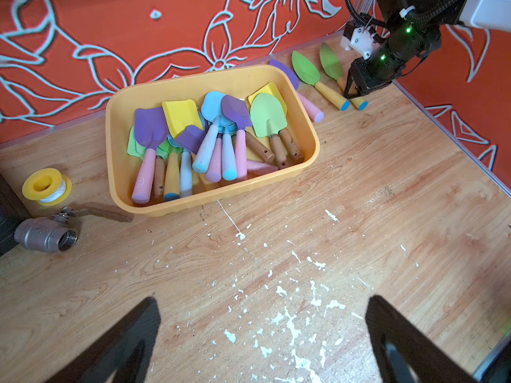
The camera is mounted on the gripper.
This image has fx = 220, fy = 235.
How far do I need to slide sideways to line up with the yellow-orange storage box near (216, 76) (meters)? Digits only. Use signs: + is right.
-0.092
Distance, please: fingertips to the metal valve near (47, 232). Measure in meters. Digits only.
0.386
Up or down, in the image from the gripper's camera, to point the fingers at the yellow-orange storage box near (216, 76)?
up
